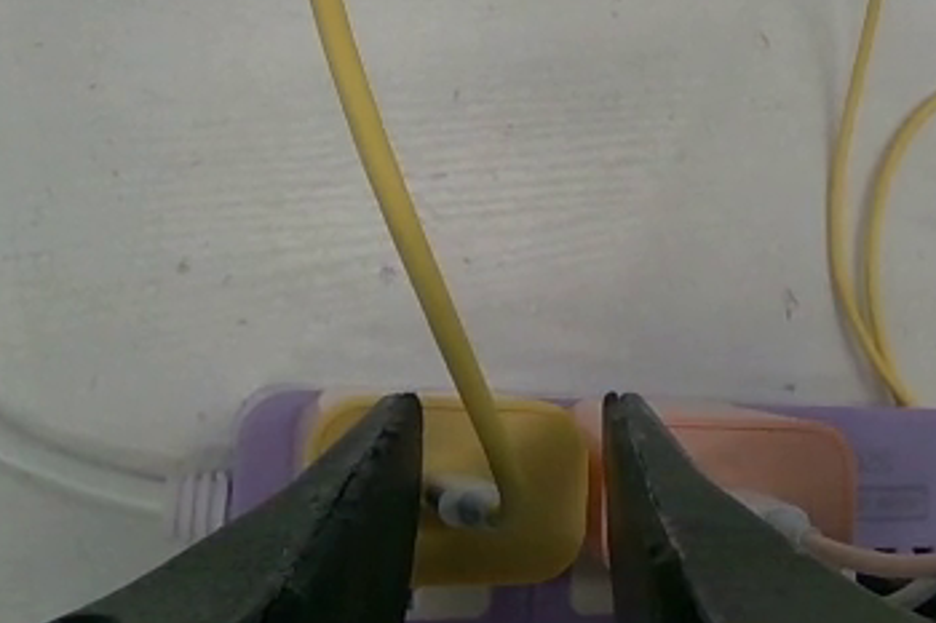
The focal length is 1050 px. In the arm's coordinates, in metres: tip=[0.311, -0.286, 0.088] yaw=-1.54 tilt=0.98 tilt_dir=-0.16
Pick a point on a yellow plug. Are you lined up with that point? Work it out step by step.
Yellow plug: at (533, 490)
Spot straight below the gripper: (501, 413)
Offset right in the picture: about 0.005 m
Offset up in the picture: about -0.012 m
Picture right, in the arm's axes = (cos(yaw), sin(yaw)) = (cos(-1.54), sin(-1.54)) = (0.031, -1.000)
Picture up, in the arm's axes = (-sin(yaw), cos(yaw)) = (1.000, 0.031)
Move = offset right * picture right + offset up * picture up = 0.005 * (0.031, -1.000) + (-0.012) * (1.000, 0.031) = (-0.012, -0.005) m
New position = tip + move = (0.311, -0.286) + (-0.012, -0.005) = (0.299, -0.291) m
Distance to move = sqrt((-0.012)^2 + (-0.005)^2) = 0.013 m
Lined up (within 0.02 m)? 0.013 < 0.02, so yes
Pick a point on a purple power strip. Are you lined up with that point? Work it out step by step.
Purple power strip: at (907, 455)
Spot straight below the gripper: (501, 413)
Offset right in the picture: about 0.101 m
Offset up in the picture: about -0.012 m
Picture right, in the arm's axes = (cos(yaw), sin(yaw)) = (cos(-1.54), sin(-1.54)) = (0.031, -1.000)
Picture up, in the arm's axes = (-sin(yaw), cos(yaw)) = (1.000, 0.031)
Move = offset right * picture right + offset up * picture up = 0.101 * (0.031, -1.000) + (-0.012) * (1.000, 0.031) = (-0.009, -0.101) m
New position = tip + move = (0.311, -0.286) + (-0.009, -0.101) = (0.302, -0.387) m
Distance to move = sqrt((-0.009)^2 + (-0.101)^2) = 0.101 m
Lined up (within 0.02 m)? 0.101 >= 0.02, so no
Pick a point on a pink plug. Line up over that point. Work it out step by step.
Pink plug: at (728, 455)
Spot straight below the gripper: (501, 413)
Offset right in the picture: about 0.037 m
Offset up in the picture: about -0.007 m
Picture right, in the arm's axes = (cos(yaw), sin(yaw)) = (cos(-1.54), sin(-1.54)) = (0.031, -1.000)
Picture up, in the arm's axes = (-sin(yaw), cos(yaw)) = (1.000, 0.031)
Move = offset right * picture right + offset up * picture up = 0.037 * (0.031, -1.000) + (-0.007) * (1.000, 0.031) = (-0.006, -0.037) m
New position = tip + move = (0.311, -0.286) + (-0.006, -0.037) = (0.305, -0.323) m
Distance to move = sqrt((-0.006)^2 + (-0.037)^2) = 0.037 m
Already lined up (within 0.02 m)? 0.037 >= 0.02, so no
